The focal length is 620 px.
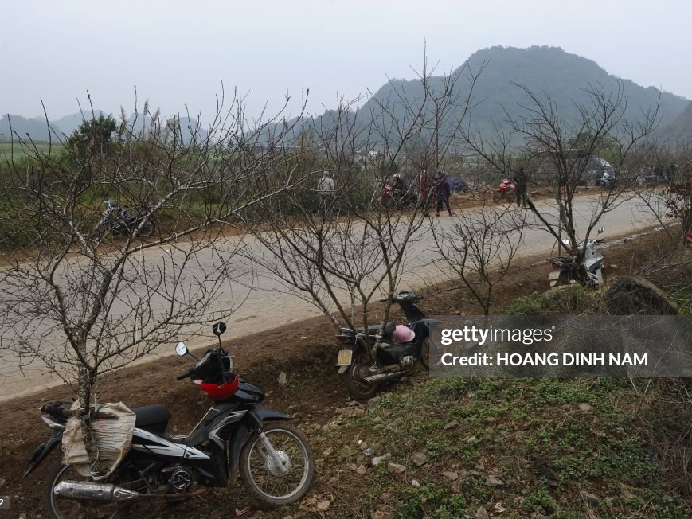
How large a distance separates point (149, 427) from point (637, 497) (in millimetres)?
2987

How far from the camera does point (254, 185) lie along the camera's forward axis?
5532mm

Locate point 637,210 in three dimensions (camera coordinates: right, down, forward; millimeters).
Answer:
(9198, -1546, 19368)

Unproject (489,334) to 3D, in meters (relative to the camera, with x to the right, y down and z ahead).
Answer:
(1.49, 0.78, 6.39)

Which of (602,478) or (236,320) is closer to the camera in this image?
(602,478)

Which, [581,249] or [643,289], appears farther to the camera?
[581,249]

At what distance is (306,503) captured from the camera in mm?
3961

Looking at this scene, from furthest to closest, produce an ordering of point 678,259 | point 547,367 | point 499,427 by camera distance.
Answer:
point 678,259
point 547,367
point 499,427

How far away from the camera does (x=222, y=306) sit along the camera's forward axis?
8502 millimetres

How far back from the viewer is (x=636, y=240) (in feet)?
41.1

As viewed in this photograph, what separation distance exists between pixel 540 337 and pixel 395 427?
188cm

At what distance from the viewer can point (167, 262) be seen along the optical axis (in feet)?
37.8

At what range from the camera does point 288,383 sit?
606 centimetres

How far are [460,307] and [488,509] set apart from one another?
171 inches

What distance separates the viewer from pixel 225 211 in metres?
5.07

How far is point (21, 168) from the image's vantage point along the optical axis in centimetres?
549

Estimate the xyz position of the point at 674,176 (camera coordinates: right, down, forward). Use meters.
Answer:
(6.10, -1.54, 11.39)

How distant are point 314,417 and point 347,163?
237cm

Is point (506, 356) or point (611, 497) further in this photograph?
point (506, 356)

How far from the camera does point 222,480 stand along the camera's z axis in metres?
3.95

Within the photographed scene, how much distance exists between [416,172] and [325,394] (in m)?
2.45

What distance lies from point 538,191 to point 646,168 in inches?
111

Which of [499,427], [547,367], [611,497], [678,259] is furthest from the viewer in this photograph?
[678,259]
